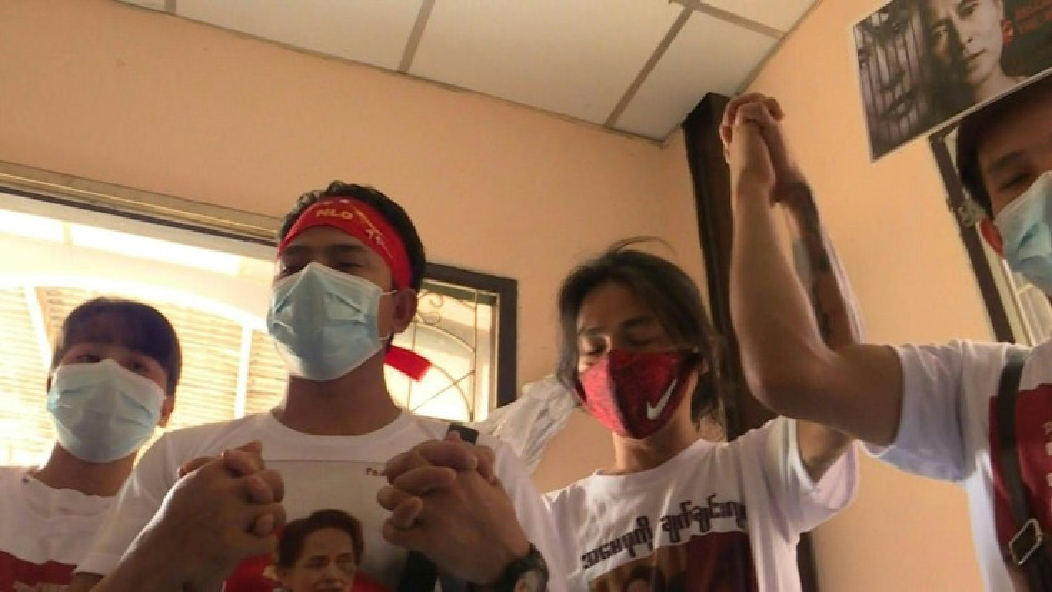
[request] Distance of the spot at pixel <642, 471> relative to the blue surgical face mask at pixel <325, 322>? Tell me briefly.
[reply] approx 0.45 m
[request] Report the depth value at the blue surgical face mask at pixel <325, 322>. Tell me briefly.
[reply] About 1.45 m.
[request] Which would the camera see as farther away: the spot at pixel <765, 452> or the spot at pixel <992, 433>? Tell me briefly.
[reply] The spot at pixel <765, 452> sits farther back.
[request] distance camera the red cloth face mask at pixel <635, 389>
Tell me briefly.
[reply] 1.59 m.
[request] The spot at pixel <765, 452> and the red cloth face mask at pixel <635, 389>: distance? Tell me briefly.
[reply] Around 0.18 m.
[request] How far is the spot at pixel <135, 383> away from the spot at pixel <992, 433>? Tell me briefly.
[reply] Straight line: 1.05 m.
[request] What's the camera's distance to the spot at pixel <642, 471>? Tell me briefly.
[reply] Depth: 1.63 m.
